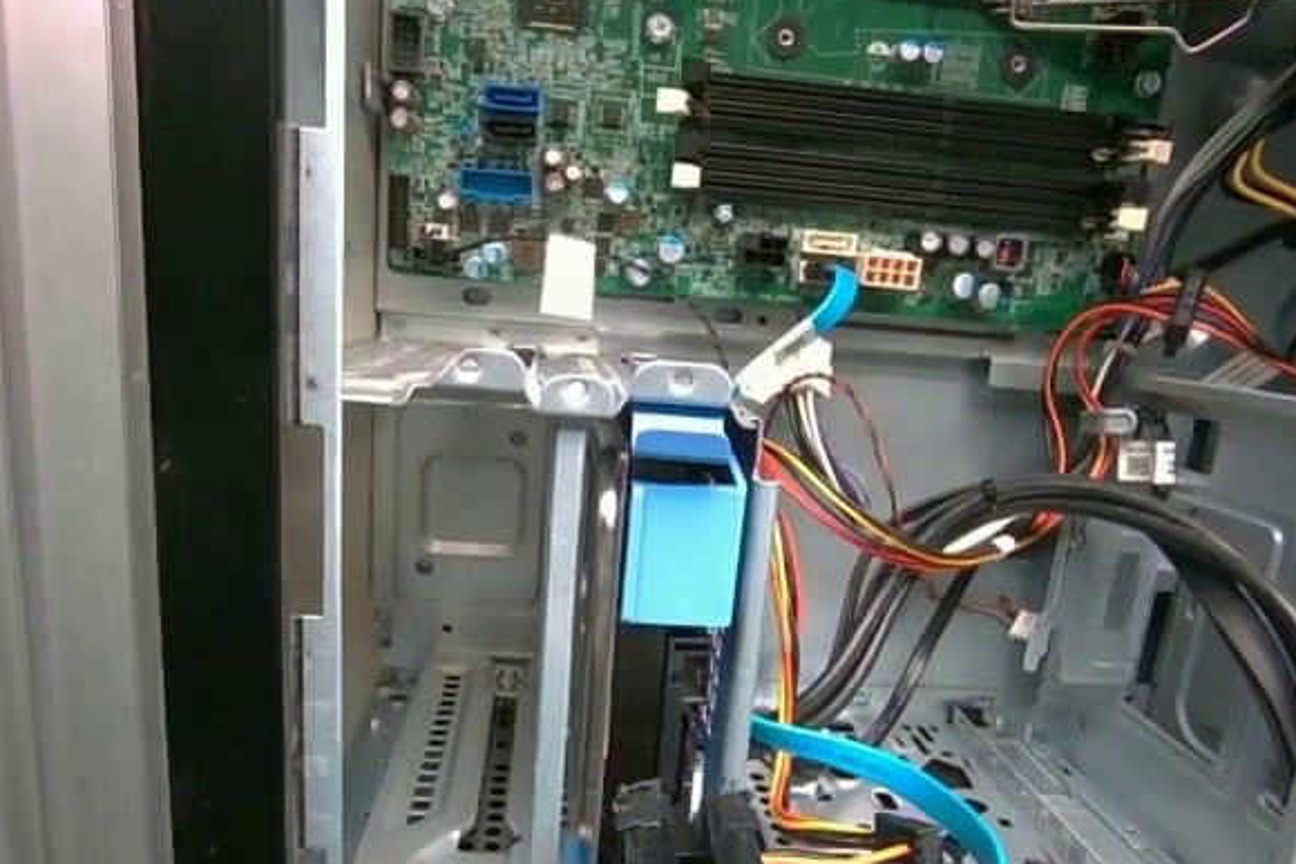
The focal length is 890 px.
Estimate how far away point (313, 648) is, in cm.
15.0
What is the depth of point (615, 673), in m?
0.170
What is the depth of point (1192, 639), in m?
0.318
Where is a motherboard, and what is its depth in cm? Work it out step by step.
Position in the image: (747, 123)
Edge pixels: (386, 130), (1170, 144)
Apparent span = sqrt((1170 - 386)^2 + (144 - 130)^2) = 784 px
Physical span ≈ 24.0 cm
Distance = focal length * physical span / apparent span = 890 * 24.0 / 784 = 27.2 cm
